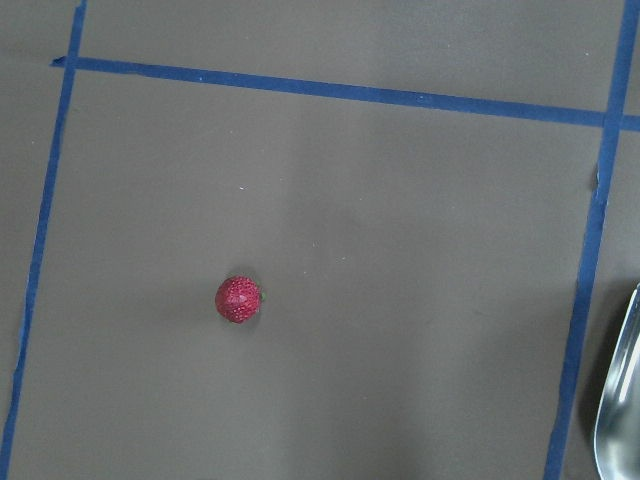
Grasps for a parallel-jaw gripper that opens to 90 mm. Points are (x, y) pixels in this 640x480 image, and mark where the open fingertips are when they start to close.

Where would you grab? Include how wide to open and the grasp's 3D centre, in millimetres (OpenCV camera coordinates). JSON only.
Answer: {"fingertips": [[231, 262], [252, 334]], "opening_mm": 54, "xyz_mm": [-57, 43, 330]}

